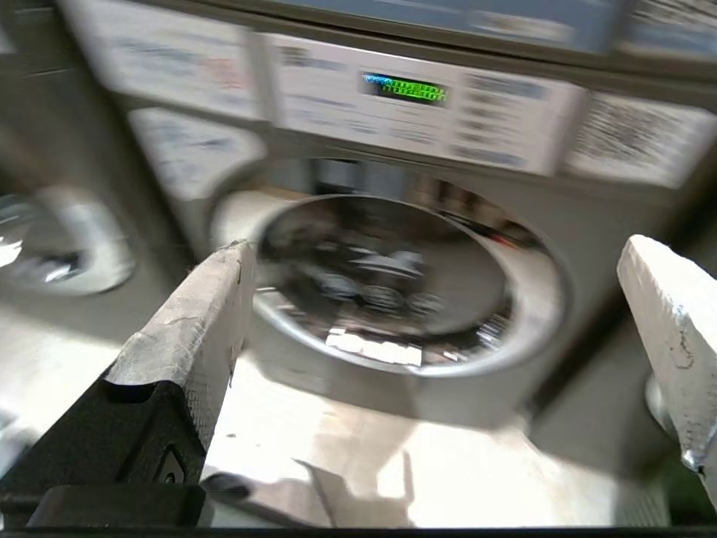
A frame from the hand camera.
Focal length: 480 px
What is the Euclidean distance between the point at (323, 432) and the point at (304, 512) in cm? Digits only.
18.0
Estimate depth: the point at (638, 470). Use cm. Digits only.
97.5
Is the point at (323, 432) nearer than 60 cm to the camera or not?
no
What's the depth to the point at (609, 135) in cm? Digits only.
41.5
